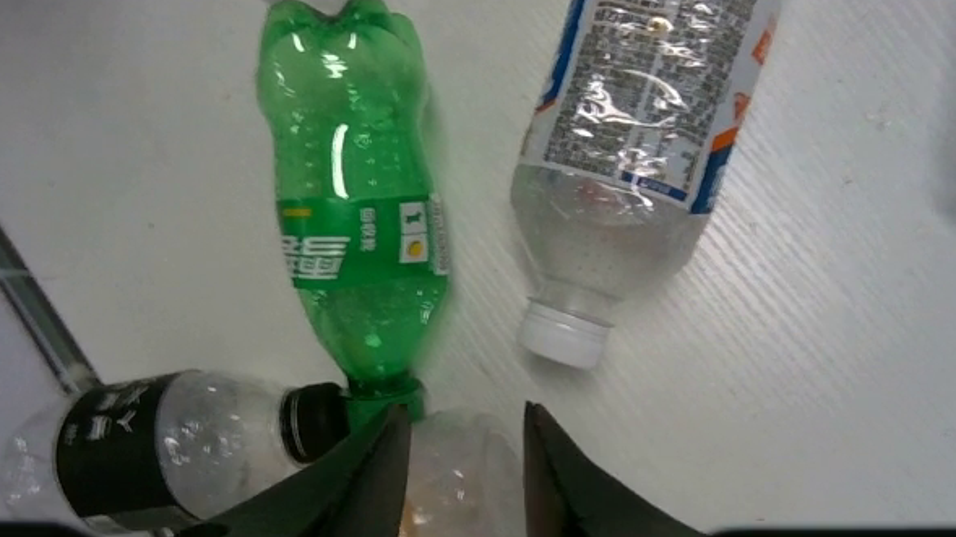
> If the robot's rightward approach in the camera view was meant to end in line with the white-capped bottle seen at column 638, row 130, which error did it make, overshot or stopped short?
Stopped short.
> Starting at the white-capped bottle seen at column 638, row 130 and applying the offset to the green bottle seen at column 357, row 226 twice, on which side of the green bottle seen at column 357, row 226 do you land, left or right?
Left.
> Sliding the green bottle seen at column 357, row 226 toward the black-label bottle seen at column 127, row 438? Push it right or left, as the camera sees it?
Left.
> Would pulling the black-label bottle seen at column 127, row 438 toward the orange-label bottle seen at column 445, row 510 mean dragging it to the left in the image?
No.
